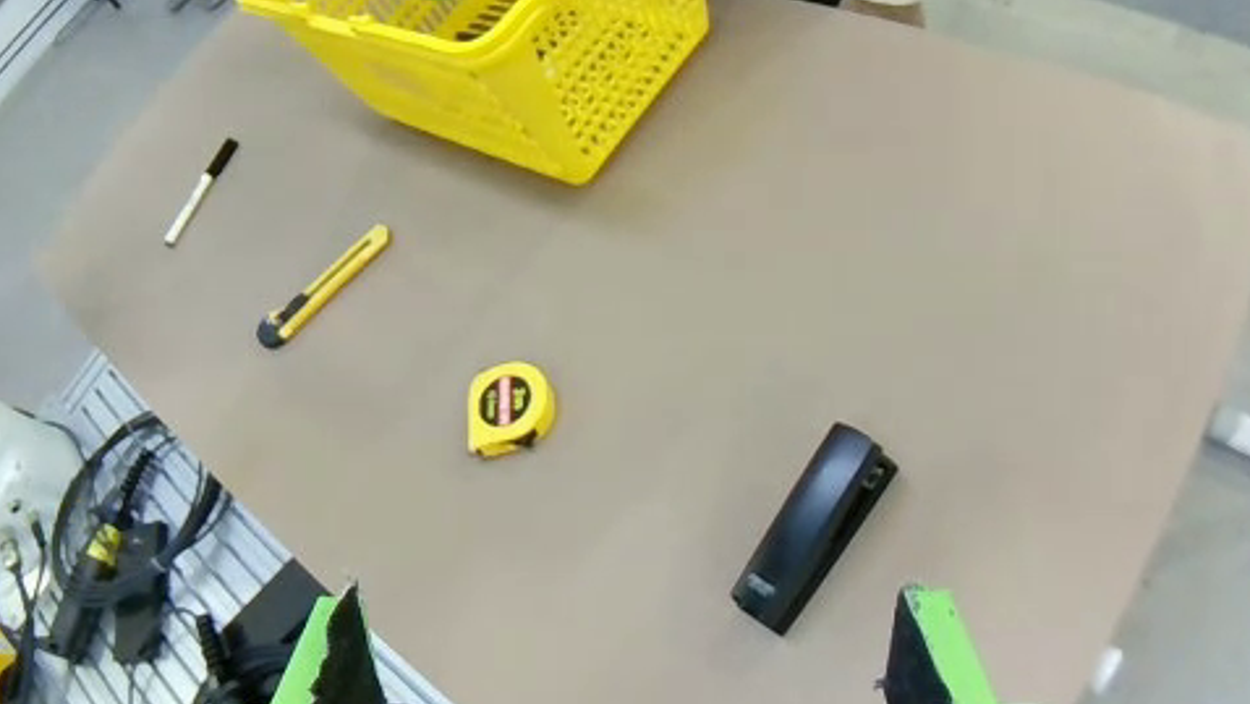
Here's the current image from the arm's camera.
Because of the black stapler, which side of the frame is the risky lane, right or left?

right

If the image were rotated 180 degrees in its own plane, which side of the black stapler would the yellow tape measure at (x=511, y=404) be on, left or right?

right

